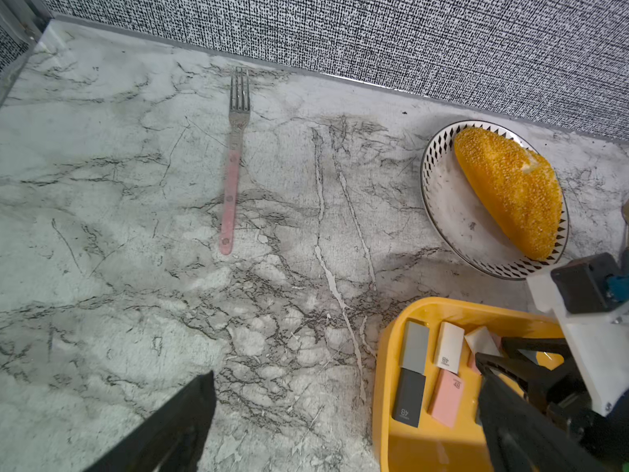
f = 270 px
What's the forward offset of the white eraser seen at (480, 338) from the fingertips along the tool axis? 5.6 inches
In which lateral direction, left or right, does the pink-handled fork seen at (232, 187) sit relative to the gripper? left
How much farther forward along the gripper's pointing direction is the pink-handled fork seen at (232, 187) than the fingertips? 8.9 inches
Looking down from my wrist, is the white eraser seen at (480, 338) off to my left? no
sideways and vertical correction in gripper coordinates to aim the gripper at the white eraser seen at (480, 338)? right by 5.7 inches, then down by 5.1 inches
